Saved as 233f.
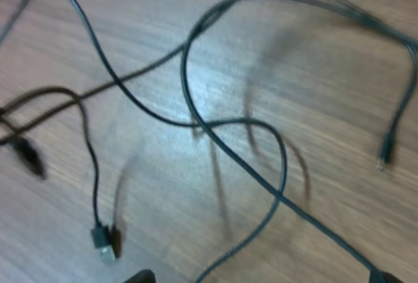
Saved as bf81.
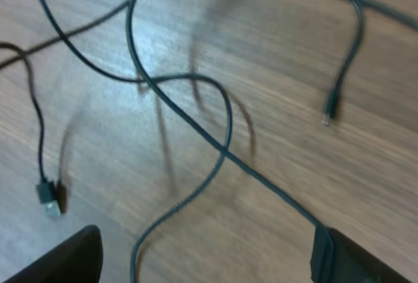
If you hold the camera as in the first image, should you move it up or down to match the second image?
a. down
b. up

a. down

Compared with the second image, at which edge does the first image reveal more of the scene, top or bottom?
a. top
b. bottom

a. top

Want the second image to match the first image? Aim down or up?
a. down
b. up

b. up

